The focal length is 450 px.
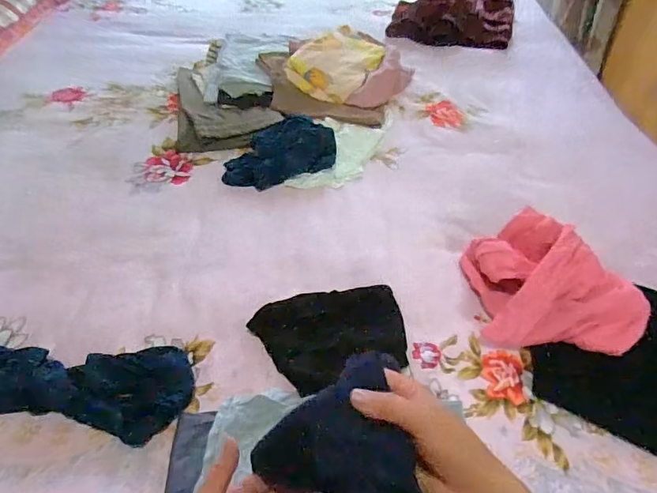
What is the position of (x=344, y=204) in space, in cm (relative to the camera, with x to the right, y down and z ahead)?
(3.2, -8.4, 89.5)

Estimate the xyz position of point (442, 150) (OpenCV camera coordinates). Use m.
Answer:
(0.258, -0.217, 1.020)

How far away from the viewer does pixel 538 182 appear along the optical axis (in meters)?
0.97

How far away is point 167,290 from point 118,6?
127.6 centimetres

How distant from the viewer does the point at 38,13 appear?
145.7 cm

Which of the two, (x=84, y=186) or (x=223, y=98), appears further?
(x=223, y=98)

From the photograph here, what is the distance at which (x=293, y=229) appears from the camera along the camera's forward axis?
84.3cm

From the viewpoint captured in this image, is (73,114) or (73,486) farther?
(73,114)

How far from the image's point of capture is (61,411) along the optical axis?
2.016 ft

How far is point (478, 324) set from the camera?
70.6cm

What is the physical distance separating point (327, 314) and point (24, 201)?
2.070 ft

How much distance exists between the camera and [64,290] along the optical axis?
74.1 centimetres

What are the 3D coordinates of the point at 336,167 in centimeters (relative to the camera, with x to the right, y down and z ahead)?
(1.8, -16.9, 97.1)

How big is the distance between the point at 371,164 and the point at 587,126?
0.57m

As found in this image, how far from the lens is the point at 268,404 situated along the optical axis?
0.59m

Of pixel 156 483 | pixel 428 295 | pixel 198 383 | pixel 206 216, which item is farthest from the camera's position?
pixel 206 216

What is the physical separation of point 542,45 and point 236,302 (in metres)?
1.31

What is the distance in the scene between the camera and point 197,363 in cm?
66.5

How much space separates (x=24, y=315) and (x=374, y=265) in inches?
22.37

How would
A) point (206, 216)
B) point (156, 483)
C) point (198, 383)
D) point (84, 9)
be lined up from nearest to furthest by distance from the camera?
1. point (156, 483)
2. point (198, 383)
3. point (206, 216)
4. point (84, 9)

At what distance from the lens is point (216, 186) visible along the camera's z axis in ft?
3.10

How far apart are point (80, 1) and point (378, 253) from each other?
1.48 m

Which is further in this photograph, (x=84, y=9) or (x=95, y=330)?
(x=84, y=9)
